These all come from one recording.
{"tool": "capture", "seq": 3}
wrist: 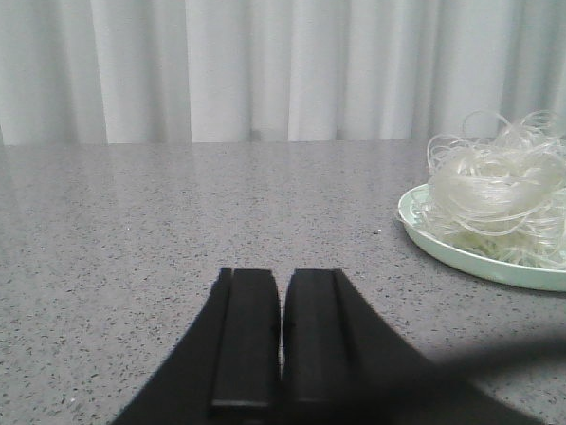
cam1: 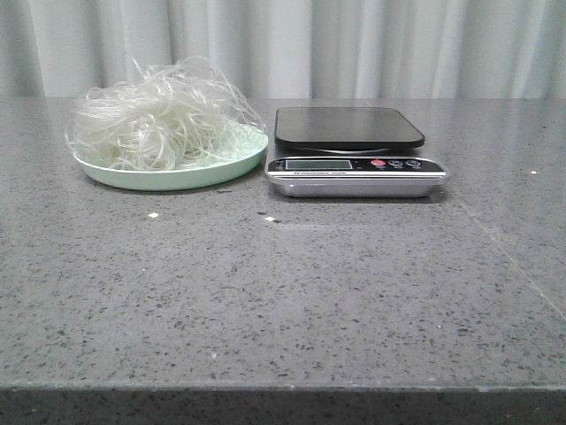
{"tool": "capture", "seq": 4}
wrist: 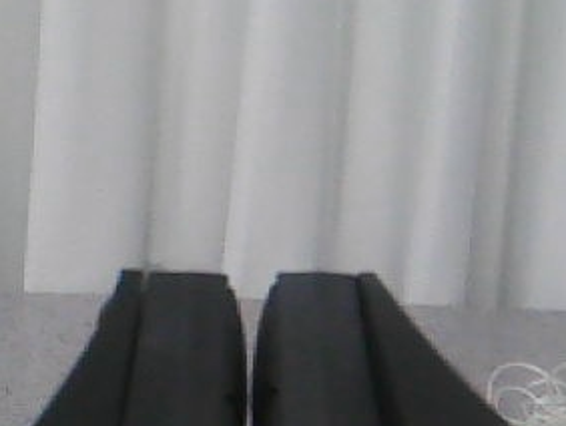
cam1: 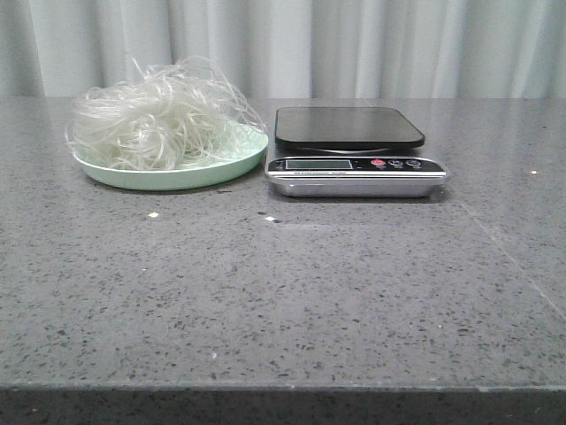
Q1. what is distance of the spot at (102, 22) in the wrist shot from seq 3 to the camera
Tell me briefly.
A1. I'd estimate 0.624 meters.

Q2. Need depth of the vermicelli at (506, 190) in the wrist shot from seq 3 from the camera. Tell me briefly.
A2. That's 0.310 meters.

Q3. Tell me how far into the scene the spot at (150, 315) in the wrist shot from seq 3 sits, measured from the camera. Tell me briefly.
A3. Estimated at 0.289 meters.

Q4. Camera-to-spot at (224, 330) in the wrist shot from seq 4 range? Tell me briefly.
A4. 0.102 meters from the camera.

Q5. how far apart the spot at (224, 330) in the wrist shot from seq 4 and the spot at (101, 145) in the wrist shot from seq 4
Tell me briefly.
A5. Straight line: 0.638 meters.

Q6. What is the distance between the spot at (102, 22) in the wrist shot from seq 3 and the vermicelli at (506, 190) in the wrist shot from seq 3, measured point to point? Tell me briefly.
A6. About 0.558 meters apart.

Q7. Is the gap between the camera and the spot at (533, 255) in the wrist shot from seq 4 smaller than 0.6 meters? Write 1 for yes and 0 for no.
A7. 0

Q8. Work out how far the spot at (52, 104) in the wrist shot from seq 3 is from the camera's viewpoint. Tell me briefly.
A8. That's 0.697 meters.

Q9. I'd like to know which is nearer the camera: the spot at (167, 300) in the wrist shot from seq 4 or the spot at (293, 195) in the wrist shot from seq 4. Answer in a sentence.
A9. The closer one is the spot at (167, 300) in the wrist shot from seq 4.

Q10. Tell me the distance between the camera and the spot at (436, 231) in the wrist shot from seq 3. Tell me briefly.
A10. Roughly 0.346 meters from the viewpoint.

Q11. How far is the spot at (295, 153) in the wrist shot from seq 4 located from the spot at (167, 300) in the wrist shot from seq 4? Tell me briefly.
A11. Somewhere around 0.640 meters.

